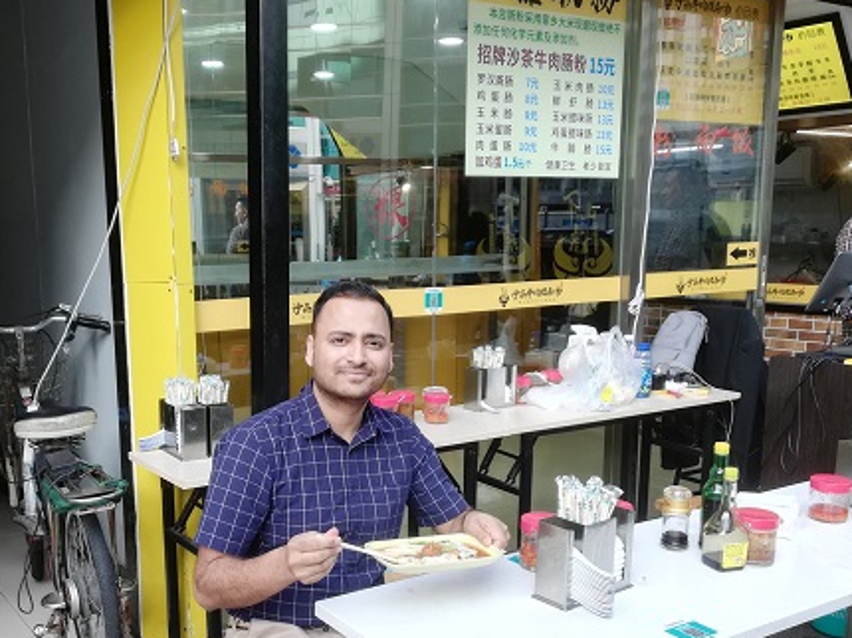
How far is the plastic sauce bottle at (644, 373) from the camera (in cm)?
395.5
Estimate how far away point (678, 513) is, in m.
2.26
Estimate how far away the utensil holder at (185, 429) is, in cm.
300.6
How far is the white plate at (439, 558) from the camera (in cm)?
183.1
